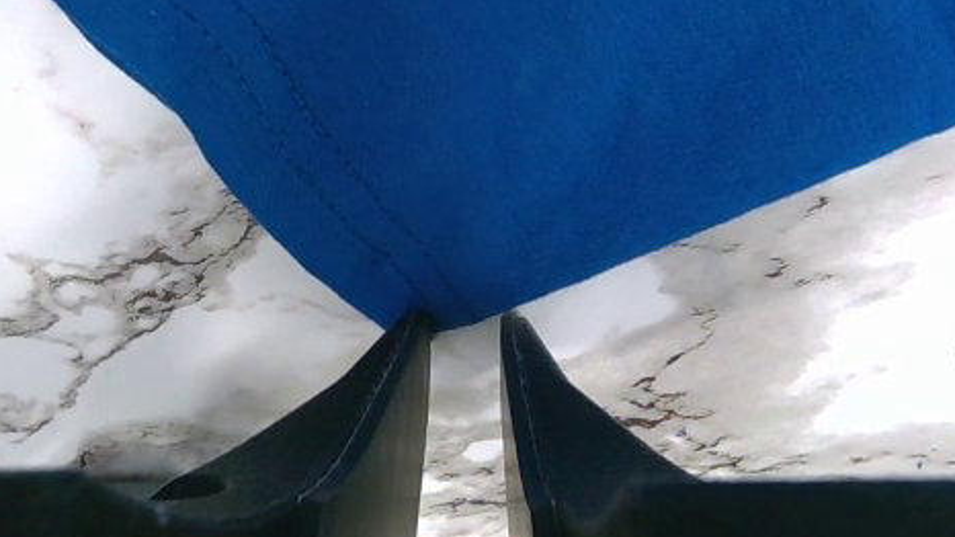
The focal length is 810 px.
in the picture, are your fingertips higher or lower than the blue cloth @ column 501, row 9 lower
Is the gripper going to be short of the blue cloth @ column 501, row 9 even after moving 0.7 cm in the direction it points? yes
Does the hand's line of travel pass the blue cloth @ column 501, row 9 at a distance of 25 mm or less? no
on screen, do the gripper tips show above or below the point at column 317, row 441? above
